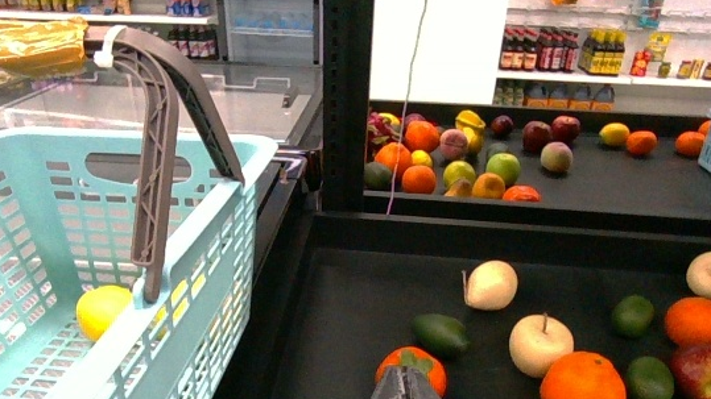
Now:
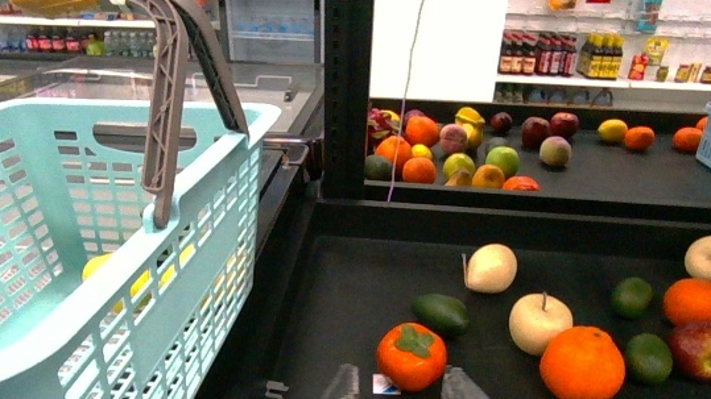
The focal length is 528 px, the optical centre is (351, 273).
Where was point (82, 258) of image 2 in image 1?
[76, 289]
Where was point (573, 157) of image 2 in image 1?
[574, 162]
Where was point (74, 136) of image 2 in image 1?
[66, 166]
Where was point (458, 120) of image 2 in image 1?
[458, 123]
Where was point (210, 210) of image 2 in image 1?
[204, 260]
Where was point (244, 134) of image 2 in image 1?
[239, 182]
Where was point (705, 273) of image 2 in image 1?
[707, 290]
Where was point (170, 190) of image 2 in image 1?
[161, 263]
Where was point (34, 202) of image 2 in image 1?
[27, 233]
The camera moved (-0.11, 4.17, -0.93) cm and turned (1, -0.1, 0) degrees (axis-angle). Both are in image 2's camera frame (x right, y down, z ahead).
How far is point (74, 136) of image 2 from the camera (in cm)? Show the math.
Match in image 1: (66, 166)
Lens distortion: small
With the camera's turn undone = (66, 166) rotated by (-1, 0.1, 0) degrees = (68, 176)
Shift in y = 176 - 136 = 40 px
Pixels from centre = 176 - 273 = -97 px
Depth = (focal length * move down - pixels from centre * move ahead) / shift = (528 * 4.17 - (-97) * (-0.93)) / 40 = (2201.76 - 90.21) / 40 = 2111.55 / 40 = 52.8 cm
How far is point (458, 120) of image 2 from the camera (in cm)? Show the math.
Match in image 1: (458, 123)
Lens distortion: small
With the camera's turn undone = (458, 123) rotated by (-1, 0.1, 0) degrees = (458, 133)
Shift in y = 133 - 120 = 13 px
Pixels from centre = 133 - 273 = -140 px
Depth = (focal length * move down - pixels from centre * move ahead) / shift = (528 * 4.17 - (-140) * (-0.93)) / 13 = (2201.76 - 130.2) / 13 = 2071.56 / 13 = 159.4 cm
